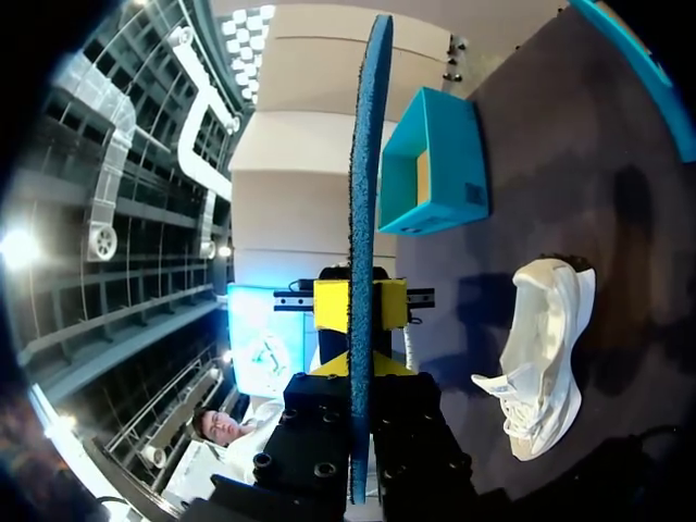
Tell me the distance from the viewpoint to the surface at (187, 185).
Roughly 4.50 meters
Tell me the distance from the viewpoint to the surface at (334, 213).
Roughly 1.80 meters
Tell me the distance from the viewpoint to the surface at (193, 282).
Roughly 5.50 meters
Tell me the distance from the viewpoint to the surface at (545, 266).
Roughly 0.19 meters
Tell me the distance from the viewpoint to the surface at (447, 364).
Roughly 0.52 meters
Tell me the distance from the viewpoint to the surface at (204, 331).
Roughly 5.78 meters
